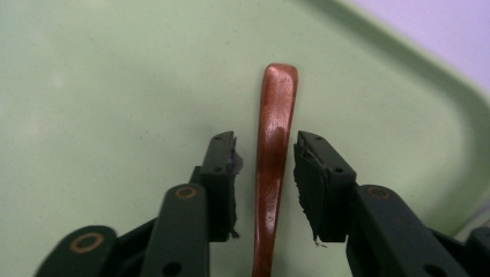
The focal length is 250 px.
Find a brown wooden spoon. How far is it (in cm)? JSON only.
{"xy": [274, 156], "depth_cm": 12.2}
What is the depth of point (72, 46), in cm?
13.5
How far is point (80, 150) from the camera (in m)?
0.140
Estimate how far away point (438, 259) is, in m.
0.048
